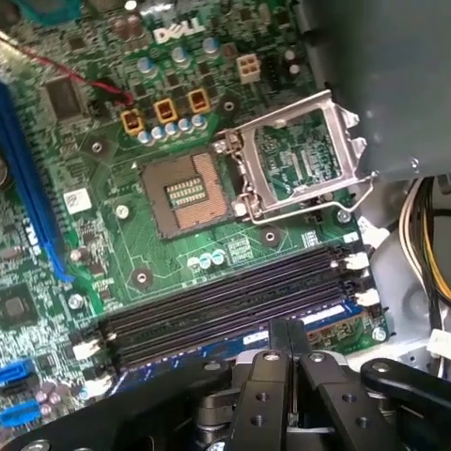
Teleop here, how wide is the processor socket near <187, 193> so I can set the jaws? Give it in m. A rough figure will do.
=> 0.04
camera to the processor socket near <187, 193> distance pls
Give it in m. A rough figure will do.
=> 0.20
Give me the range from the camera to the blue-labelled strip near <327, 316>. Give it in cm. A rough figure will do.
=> 19
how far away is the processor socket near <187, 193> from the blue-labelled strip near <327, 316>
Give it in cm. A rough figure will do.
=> 10
